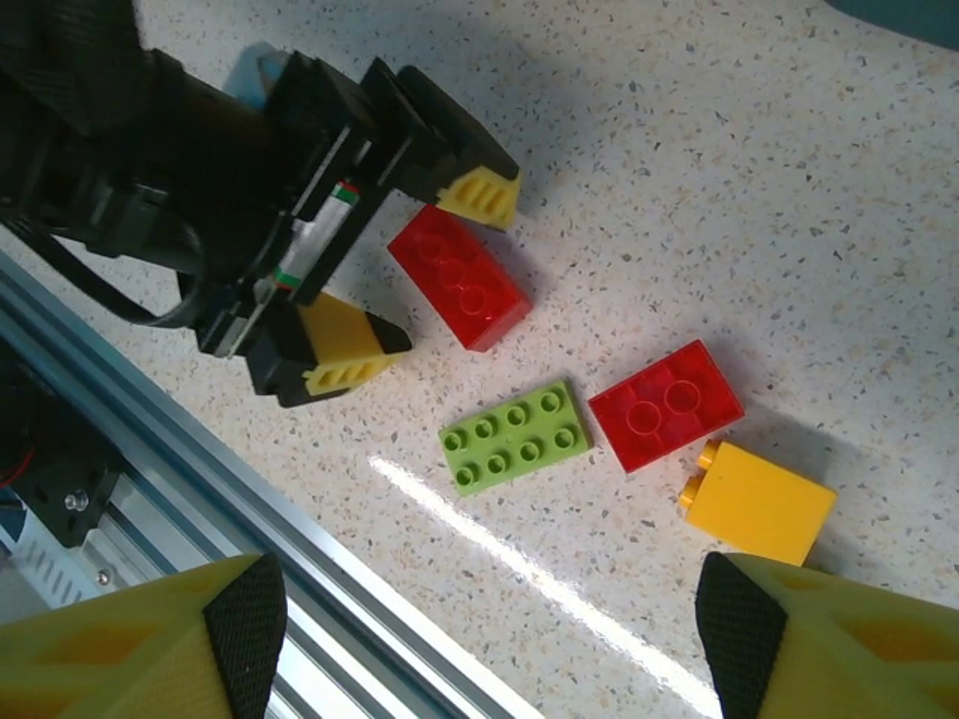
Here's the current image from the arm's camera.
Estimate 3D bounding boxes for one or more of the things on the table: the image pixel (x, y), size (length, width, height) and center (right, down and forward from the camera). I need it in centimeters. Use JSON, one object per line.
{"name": "green toy brick", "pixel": [541, 427], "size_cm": [6.3, 3.1, 1.5], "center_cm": [1.5, 3.5, 25.5]}

